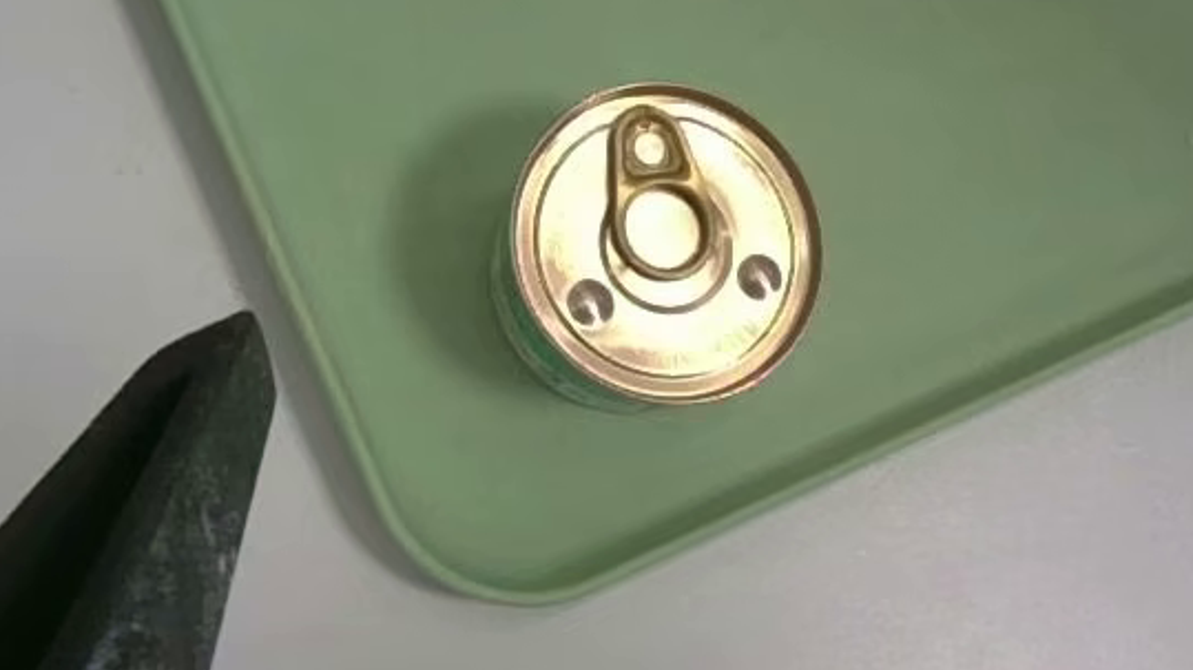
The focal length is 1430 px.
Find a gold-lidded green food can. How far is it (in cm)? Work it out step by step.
Pixel: (662, 257)
Edge pixels: (501, 246), (822, 246)
Size in pixels = 822 - 501 = 321 px
Actual size: about 6.6 cm
Depth = focal length * actual size / size in pixels = 1430 * 6.6 / 321 = 29.4 cm
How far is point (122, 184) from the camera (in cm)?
29.5
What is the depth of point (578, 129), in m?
0.285
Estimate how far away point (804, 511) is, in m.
0.330
